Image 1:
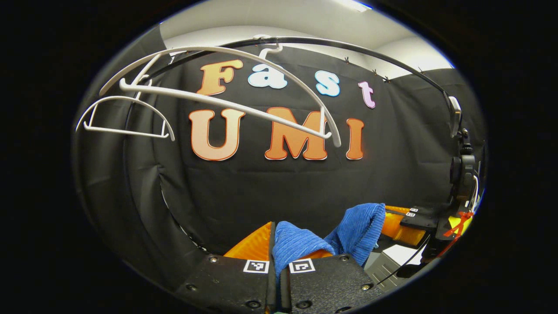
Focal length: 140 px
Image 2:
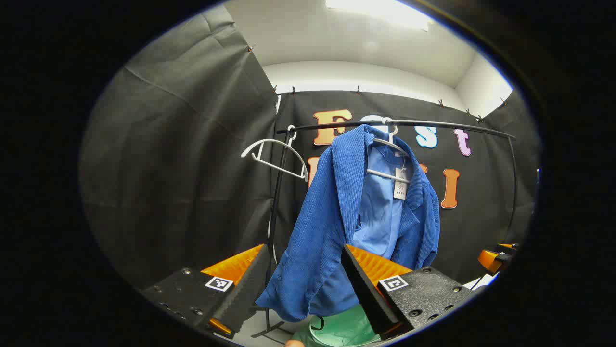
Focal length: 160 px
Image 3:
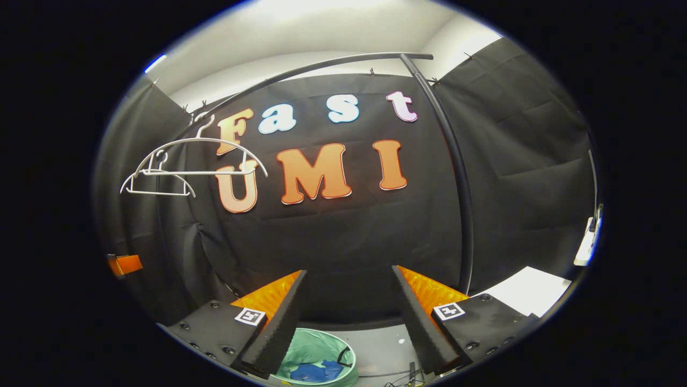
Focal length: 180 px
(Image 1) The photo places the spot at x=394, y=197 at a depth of 81.5 centimeters.
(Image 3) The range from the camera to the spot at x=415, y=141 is 91.0 centimeters.
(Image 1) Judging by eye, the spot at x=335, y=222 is 78.7 centimeters from the camera.
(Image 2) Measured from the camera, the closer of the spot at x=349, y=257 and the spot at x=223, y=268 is the spot at x=223, y=268.
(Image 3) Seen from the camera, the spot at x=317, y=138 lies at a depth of 88.9 centimeters.
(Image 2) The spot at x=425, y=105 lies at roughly 80.0 centimeters from the camera.
